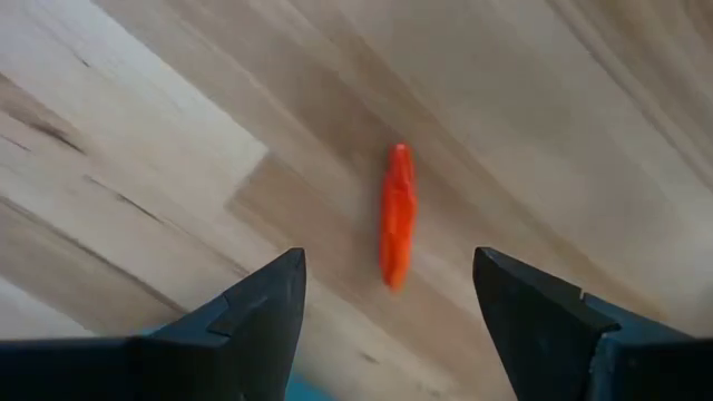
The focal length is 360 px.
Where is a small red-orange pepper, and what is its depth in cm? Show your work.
Location: (396, 215)
Edge pixels: (395, 291), (401, 143)
Size in the image = √((401 − 395)² + (291 − 143)²) = 148 px
True size ≈ 5.9 cm
Distance from the camera = focal length × true size ÷ size in the image = 360 × 5.9 ÷ 148 = 14.4 cm
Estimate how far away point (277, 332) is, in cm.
7.8
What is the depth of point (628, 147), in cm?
13.3
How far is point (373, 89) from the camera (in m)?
0.129
